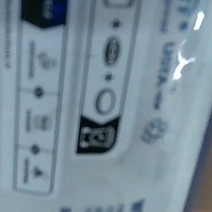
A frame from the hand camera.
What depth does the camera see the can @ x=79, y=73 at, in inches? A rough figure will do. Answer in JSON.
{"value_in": 3}
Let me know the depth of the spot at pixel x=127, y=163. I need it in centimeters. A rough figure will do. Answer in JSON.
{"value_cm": 8}
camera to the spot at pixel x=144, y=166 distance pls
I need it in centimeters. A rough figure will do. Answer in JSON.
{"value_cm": 9}
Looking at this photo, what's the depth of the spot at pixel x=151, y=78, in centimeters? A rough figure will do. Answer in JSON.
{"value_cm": 8}
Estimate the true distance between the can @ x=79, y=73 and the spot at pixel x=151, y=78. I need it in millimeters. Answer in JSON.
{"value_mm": 15}
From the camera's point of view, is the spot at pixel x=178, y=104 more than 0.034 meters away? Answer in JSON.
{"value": true}
